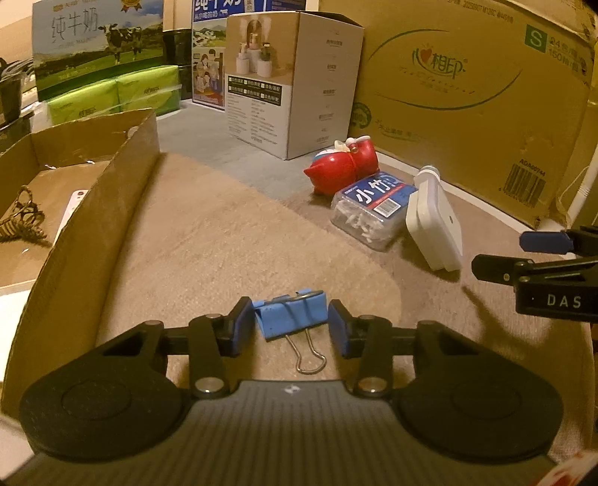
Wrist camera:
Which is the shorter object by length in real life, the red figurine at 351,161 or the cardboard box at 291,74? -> The red figurine
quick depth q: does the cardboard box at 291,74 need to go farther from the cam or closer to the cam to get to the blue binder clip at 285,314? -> Closer
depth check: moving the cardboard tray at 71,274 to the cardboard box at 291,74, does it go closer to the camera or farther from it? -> Farther
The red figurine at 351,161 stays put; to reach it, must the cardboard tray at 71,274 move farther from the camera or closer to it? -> Farther
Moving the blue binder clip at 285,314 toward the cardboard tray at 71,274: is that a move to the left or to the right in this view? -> Left
